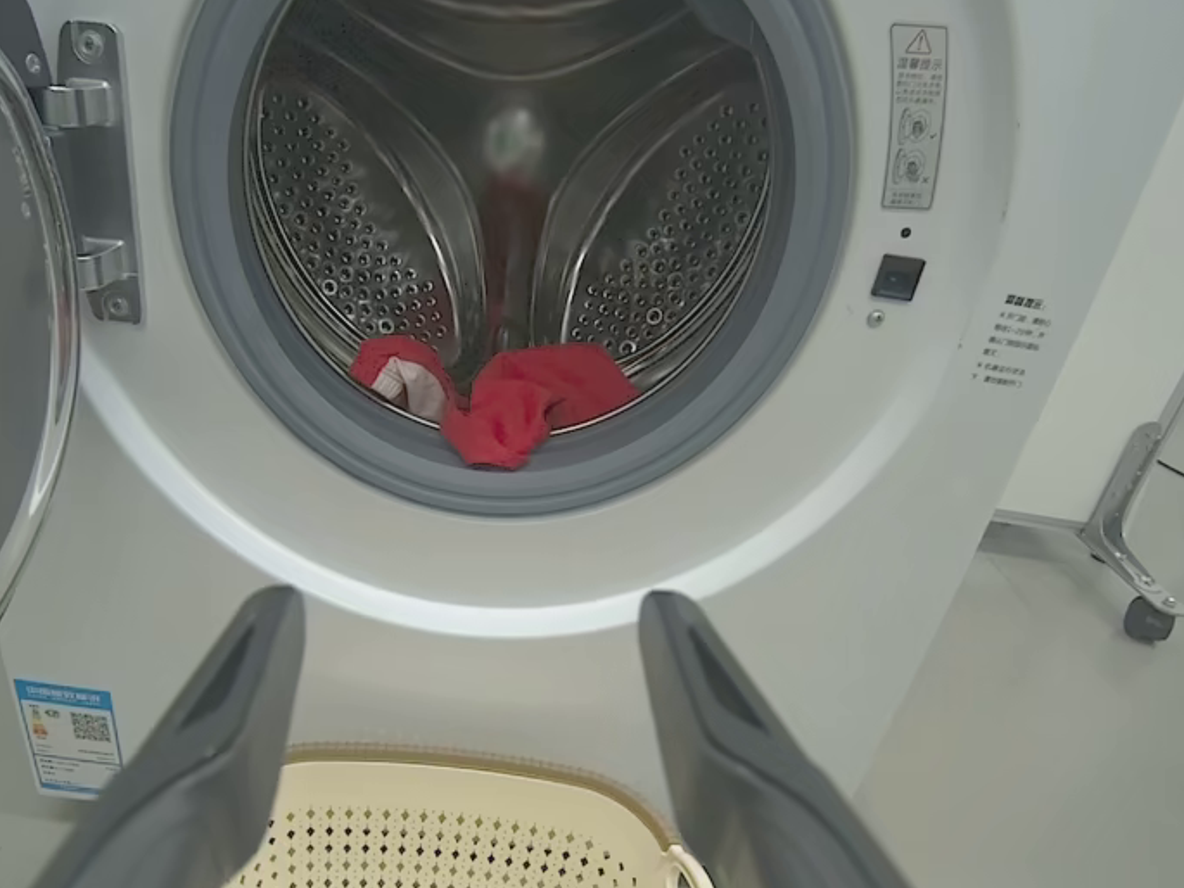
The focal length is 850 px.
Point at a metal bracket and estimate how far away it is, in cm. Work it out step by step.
Pixel: (82, 104)
Edges: (74, 21), (101, 319)
Size in the image = sqrt((101 - 74)^2 + (319 - 21)^2) = 299 px
Actual size ≈ 13.7 cm
Depth = focal length * actual size / size in the image = 850 * 13.7 / 299 = 38.9 cm
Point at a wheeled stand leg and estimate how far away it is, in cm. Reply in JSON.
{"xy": [1150, 617], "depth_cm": 105.3}
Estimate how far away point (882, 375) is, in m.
0.443
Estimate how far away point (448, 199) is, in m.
0.504
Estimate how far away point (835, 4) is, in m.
0.358
